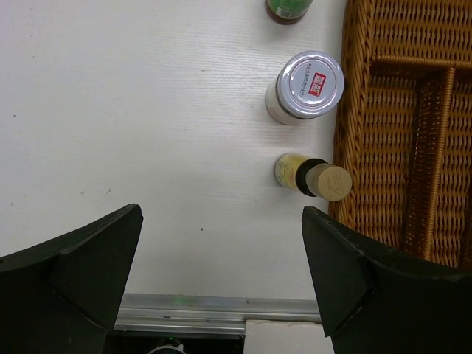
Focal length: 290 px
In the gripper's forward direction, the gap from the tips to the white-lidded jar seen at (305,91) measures 6.1 inches.
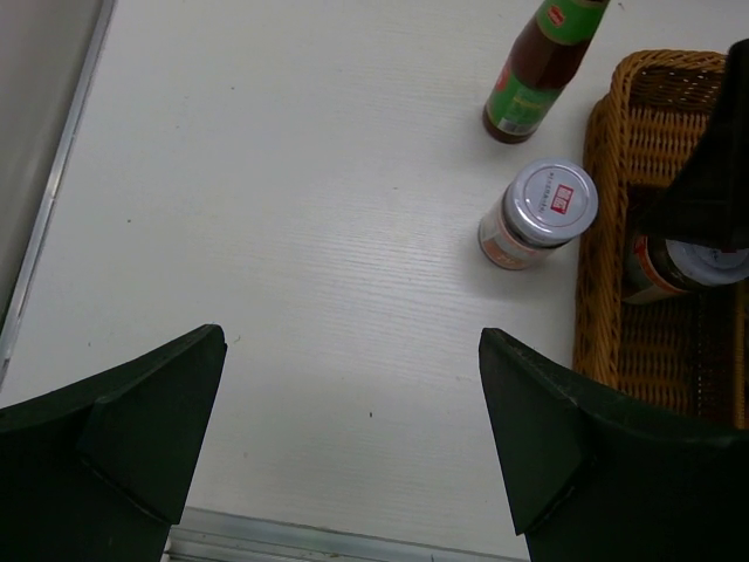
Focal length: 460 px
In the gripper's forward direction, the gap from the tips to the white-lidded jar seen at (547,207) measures 6.4 inches.
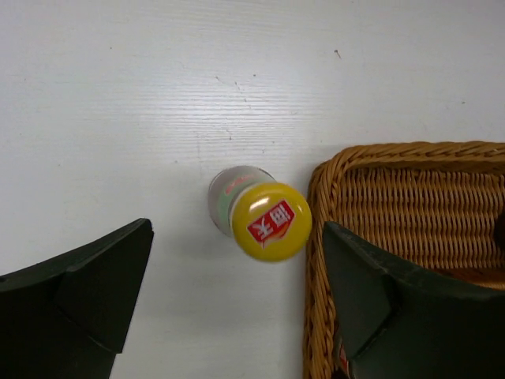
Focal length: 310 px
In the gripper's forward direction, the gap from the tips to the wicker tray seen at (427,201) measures 4.7 inches.
